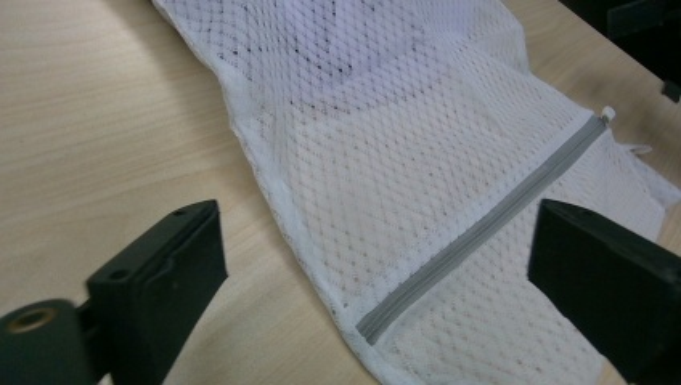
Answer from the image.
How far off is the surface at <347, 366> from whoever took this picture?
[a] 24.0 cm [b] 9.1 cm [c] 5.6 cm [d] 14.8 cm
d
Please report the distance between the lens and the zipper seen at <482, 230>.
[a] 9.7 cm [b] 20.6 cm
b
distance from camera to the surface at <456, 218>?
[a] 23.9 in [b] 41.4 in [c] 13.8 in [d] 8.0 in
d
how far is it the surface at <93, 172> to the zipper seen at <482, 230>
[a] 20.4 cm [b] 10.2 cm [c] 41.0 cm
a
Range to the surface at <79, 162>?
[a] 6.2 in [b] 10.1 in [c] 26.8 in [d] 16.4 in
a
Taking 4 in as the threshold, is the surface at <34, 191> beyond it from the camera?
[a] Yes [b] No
a
